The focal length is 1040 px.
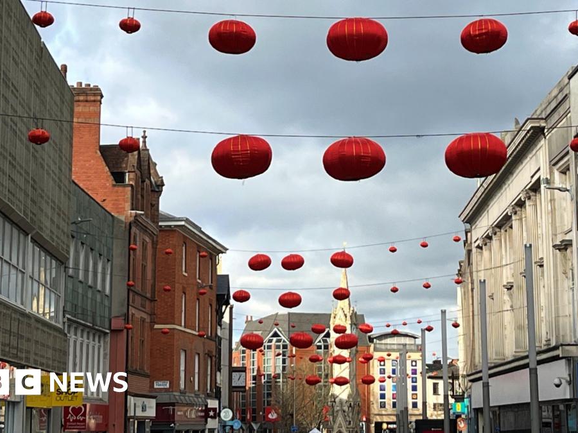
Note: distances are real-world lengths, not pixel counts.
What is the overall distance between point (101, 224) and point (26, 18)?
17.7 metres

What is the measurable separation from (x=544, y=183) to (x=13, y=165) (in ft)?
69.1

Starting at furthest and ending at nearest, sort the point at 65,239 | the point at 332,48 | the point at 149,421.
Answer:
the point at 149,421 > the point at 65,239 > the point at 332,48

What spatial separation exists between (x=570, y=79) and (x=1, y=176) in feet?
67.1

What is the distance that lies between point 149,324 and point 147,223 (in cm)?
551

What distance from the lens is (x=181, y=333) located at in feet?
204

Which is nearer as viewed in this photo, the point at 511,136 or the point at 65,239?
the point at 65,239

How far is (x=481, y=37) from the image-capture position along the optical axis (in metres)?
16.8

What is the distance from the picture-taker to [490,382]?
53.6m

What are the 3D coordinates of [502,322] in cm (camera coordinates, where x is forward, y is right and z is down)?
(5205, 1074, 533)

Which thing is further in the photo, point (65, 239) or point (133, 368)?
point (133, 368)

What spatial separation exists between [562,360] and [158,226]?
95.3ft

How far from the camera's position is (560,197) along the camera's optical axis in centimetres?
3921

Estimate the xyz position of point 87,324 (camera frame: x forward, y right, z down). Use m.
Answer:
(43.14, -8.32, 4.47)

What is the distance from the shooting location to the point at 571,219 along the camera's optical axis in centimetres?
3768

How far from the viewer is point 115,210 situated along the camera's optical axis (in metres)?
51.3

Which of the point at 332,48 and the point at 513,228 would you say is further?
the point at 513,228

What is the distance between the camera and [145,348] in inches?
2132

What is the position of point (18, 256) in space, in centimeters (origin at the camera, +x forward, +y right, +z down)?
(2974, -765, 113)

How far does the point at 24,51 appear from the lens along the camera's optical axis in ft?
96.7

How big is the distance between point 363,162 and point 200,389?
173 feet

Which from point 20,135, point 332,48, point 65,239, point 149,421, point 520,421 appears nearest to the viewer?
point 332,48

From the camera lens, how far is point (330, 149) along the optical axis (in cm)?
1705
